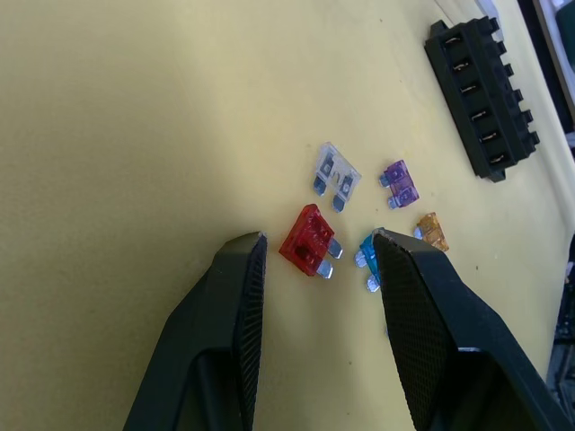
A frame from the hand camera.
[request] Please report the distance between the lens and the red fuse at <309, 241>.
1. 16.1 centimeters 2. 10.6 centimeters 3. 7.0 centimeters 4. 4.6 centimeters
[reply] 2
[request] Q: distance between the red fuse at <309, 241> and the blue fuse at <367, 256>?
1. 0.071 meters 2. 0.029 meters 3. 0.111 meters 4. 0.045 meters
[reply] 2
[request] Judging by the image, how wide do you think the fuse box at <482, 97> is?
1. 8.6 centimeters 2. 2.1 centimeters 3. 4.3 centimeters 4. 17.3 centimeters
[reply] 3
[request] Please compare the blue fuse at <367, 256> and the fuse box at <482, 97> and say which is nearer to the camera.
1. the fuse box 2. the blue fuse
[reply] 2
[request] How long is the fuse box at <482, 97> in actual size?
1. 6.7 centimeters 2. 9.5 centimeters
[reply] 2
